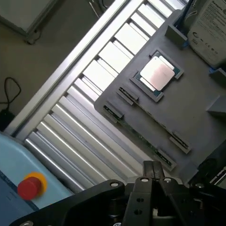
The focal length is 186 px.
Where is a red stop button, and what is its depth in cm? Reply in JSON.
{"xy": [30, 186], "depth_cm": 25.4}
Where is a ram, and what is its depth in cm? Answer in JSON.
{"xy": [140, 135], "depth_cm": 30.0}
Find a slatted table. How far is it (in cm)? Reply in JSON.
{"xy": [84, 122], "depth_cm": 31.0}
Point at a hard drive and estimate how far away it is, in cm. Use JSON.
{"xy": [221, 28], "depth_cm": 20.0}
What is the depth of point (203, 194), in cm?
9.8
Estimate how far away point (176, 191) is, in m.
0.096
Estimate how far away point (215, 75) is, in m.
0.275
